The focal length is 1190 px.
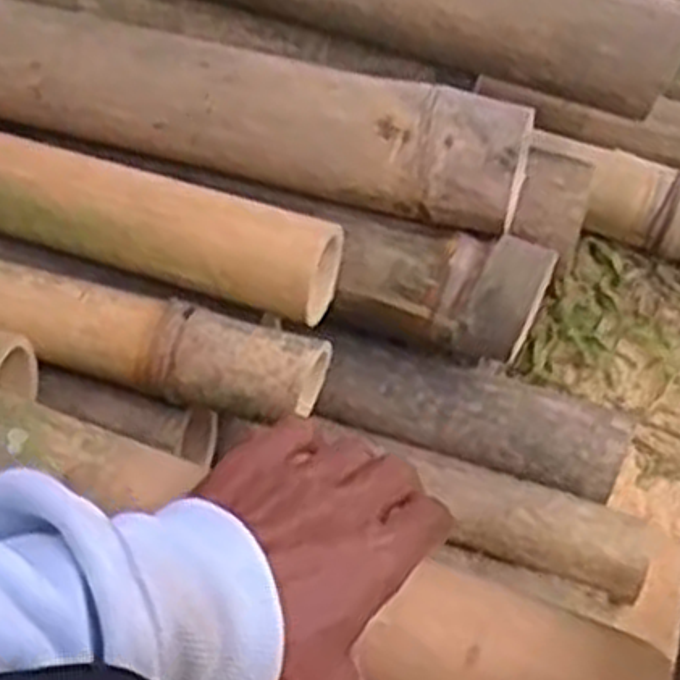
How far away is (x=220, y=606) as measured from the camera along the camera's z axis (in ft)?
1.280

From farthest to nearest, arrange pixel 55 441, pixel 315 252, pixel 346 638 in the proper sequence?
pixel 315 252, pixel 55 441, pixel 346 638

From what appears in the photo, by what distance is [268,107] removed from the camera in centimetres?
57.5

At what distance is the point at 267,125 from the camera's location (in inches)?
22.73

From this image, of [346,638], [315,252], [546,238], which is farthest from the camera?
[546,238]

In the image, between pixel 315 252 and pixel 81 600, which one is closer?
pixel 81 600

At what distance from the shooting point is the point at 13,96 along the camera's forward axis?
1.909 ft

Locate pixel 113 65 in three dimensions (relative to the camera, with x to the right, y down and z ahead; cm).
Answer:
(-11.0, -13.4, 57.1)

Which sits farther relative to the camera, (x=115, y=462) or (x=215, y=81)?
(x=215, y=81)

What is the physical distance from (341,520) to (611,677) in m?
0.121

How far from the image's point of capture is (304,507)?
442mm

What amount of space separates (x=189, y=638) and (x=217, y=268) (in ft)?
0.731

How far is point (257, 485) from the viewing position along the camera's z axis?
448 mm

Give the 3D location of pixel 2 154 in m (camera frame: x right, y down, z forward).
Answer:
(-0.169, -0.093, 0.580)

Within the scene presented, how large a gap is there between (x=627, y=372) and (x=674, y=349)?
0.101 ft

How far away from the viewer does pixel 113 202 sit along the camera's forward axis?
57.1cm

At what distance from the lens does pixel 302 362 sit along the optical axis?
555 millimetres

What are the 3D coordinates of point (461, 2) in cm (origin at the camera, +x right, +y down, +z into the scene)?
(6.2, -17.5, 62.7)

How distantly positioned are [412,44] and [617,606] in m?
0.317

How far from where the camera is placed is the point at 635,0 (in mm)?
606

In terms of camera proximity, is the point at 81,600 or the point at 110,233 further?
the point at 110,233

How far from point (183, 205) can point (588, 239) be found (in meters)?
0.285
